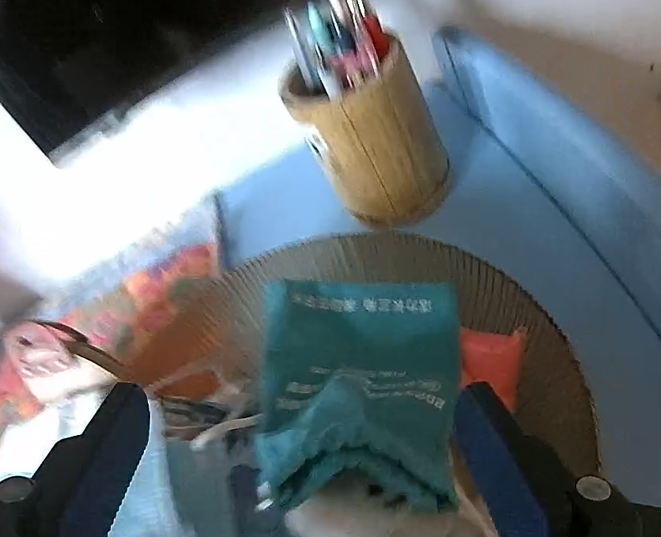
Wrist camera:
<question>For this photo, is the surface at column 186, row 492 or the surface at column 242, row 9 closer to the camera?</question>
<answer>the surface at column 186, row 492</answer>
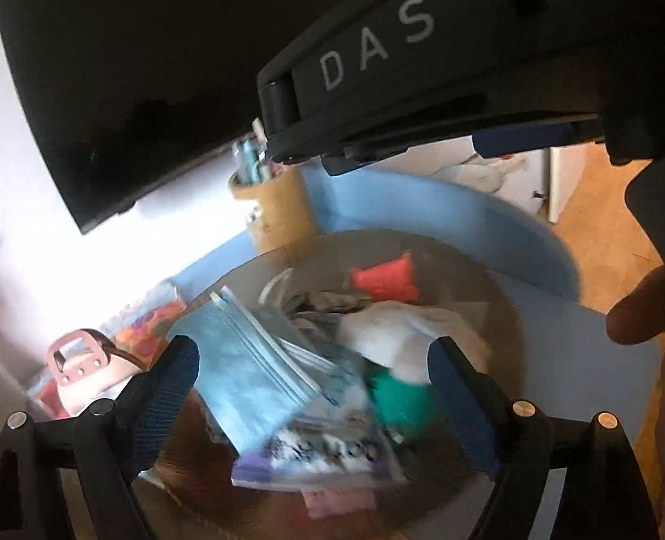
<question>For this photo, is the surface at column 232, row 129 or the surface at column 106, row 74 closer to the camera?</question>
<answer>the surface at column 106, row 74</answer>
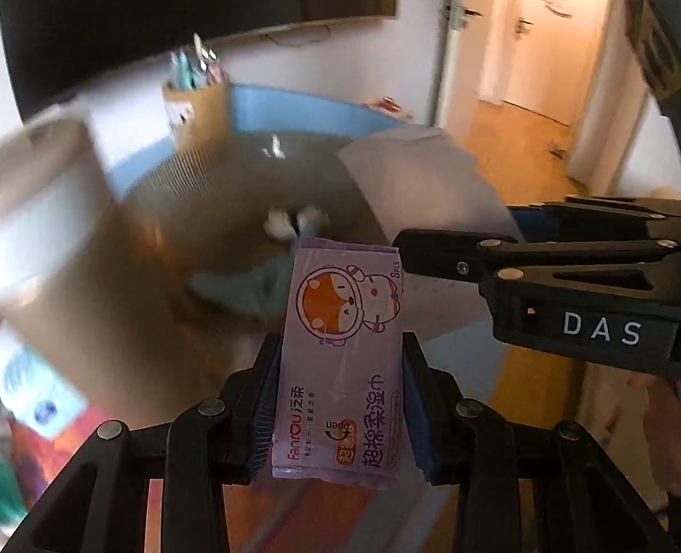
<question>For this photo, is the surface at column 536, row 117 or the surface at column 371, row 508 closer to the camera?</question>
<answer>the surface at column 371, row 508</answer>
